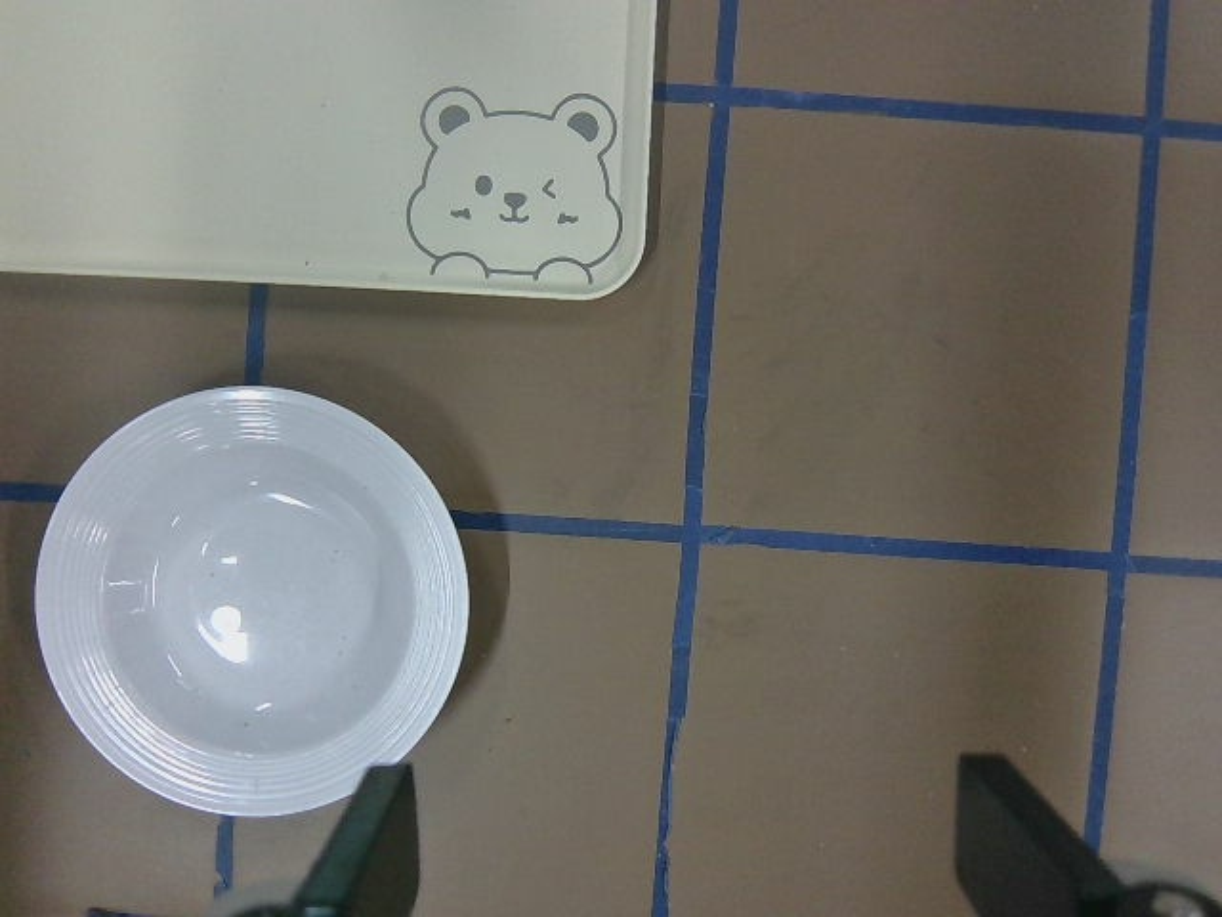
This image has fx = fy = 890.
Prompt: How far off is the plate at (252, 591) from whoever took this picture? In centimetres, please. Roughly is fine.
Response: ~48cm.

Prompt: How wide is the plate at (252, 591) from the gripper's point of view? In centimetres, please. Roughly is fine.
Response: ~22cm.

